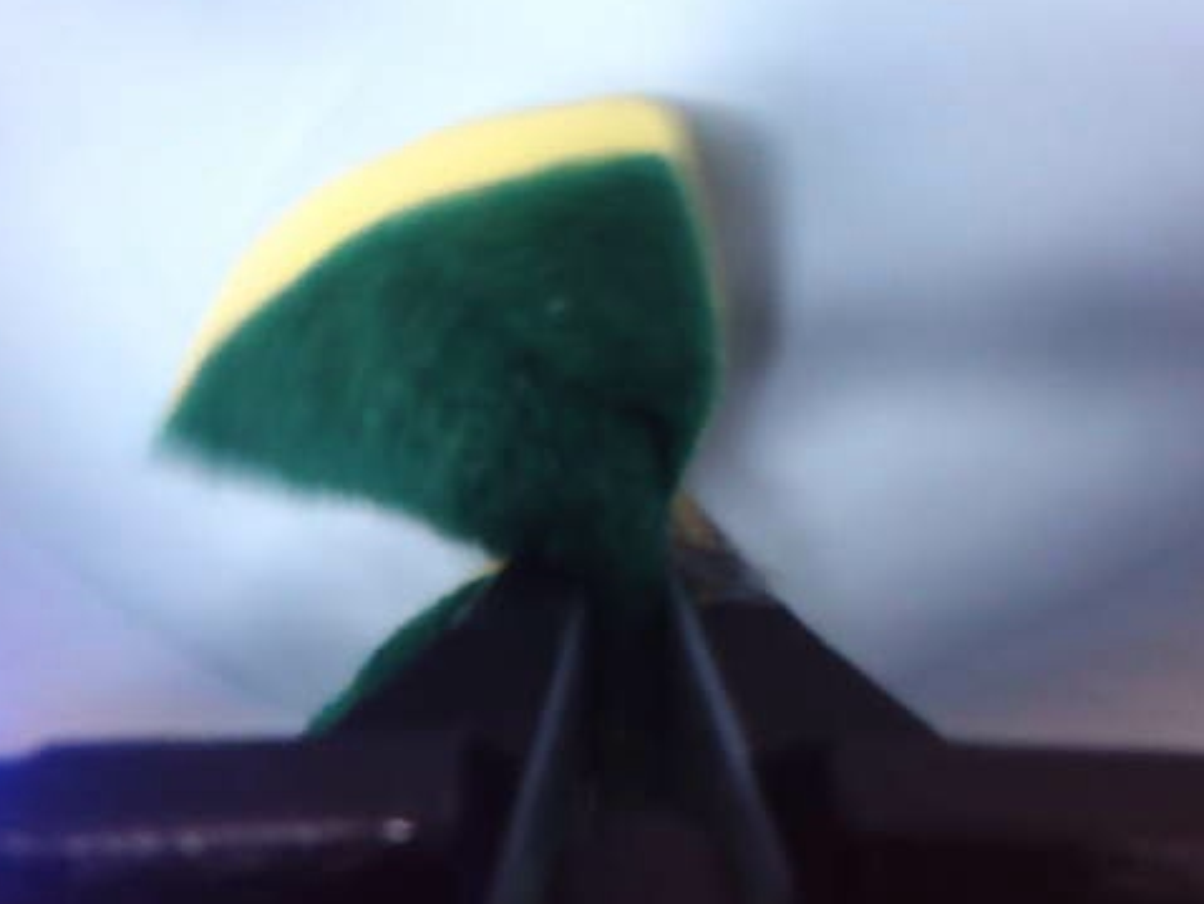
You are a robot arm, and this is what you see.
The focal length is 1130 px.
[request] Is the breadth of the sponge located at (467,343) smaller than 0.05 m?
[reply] No
